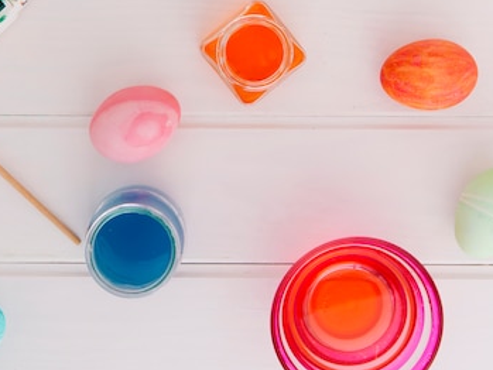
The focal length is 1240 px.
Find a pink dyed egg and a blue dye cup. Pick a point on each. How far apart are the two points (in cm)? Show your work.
Pink dyed egg: pixel (134, 123), depth ~ 70.8 cm
Blue dye cup: pixel (134, 242), depth ~ 72.3 cm
Difference in the image plane ~ 7.0 cm
Depth difference = 72.3 - 70.8 = 1.5 cm
Distance = sqrt(difference in the image plane**2 + depth difference**2) = sqrt(7.0**2 + 1.5**2) = 7.2 cm
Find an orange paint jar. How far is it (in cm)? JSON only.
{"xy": [253, 52], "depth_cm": 73.4}
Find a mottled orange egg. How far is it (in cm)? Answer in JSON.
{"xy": [430, 74], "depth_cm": 71.3}
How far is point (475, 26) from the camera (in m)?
0.747
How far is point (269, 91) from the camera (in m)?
0.744
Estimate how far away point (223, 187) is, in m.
0.756
